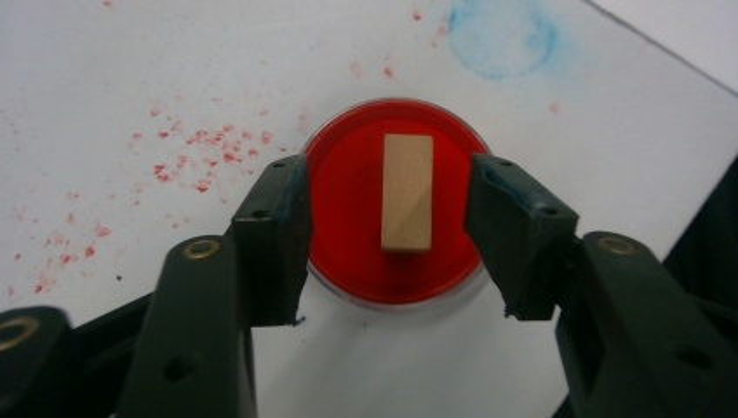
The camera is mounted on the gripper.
how far away is the small wooden block at pixel <409, 194> from the camera in this shot
Answer in cm. 11.0
Estimate the camera's range to the blue stain at pixel <503, 39>. Answer in cm. 16.2
Next: depth of the surface at <385, 87> minus depth of the surface at <195, 289>. Answer in cm. 9.7
Tell me how far it is between the blue stain at pixel <503, 39> and the small wooden block at pixel <409, 194>. Answer in cm. 9.8
Give the depth of the surface at <140, 126> relative to the camera. Answer in cm. 16.4
At what distance from the camera does the surface at <335, 312> appear (cm)? 14.6
